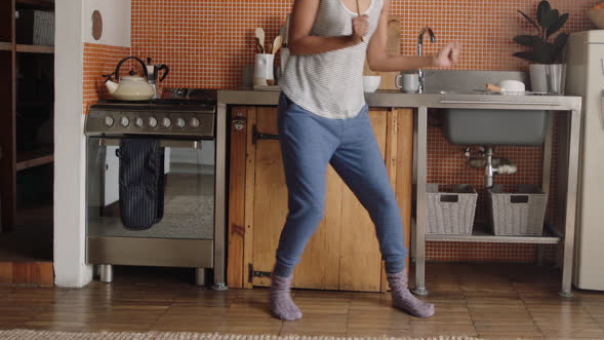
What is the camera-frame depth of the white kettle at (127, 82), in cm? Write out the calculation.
Opposite edges: (104, 85), (155, 85)
Actual span across the line of sight ≈ 22.2 cm
Apparent span = 155 − 104 = 51 px
Focal length ≈ 740 px
Depth = focal length × actual span / apparent span = 740 × 22.2 / 51 = 322.1 cm
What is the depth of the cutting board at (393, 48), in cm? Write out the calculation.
Opposite edges: (390, 15), (380, 89)
Actual span across the line of sight ≈ 37.1 cm
Apparent span = √((390 − 380)² + (89 − 15)²) = 75 px
Depth = focal length × actual span / apparent span = 740 × 37.1 / 75 = 366.1 cm
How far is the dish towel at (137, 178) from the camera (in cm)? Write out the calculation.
Opposite edges: (140, 136), (142, 230)
Actual span across the line of sight ≈ 39.5 cm
Apparent span = √((142 − 140)² + (230 − 136)²) = 94 px
Depth = focal length × actual span / apparent span = 740 × 39.5 / 94 = 311.0 cm
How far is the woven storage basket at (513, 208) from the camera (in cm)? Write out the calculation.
Opposite edges: (488, 210), (546, 210)
Actual span across the line of sight ≈ 25.9 cm
Apparent span = 546 − 488 = 58 px
Depth = focal length × actual span / apparent span = 740 × 25.9 / 58 = 330.4 cm
